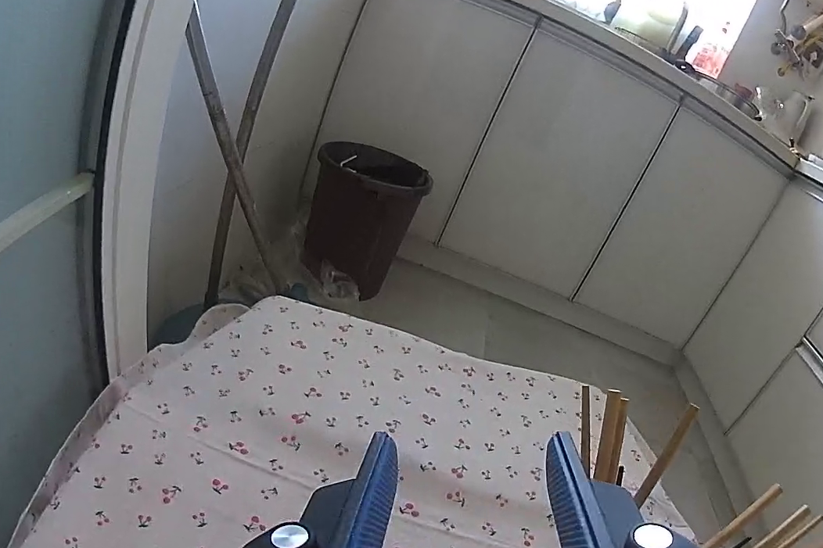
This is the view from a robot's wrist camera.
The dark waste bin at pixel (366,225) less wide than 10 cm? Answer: no
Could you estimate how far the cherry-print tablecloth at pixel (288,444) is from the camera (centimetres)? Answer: 38.4 cm
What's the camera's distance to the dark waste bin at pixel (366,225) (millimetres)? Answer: 940 mm
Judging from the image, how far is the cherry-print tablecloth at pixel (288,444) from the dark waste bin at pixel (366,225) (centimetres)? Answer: 63.8 cm
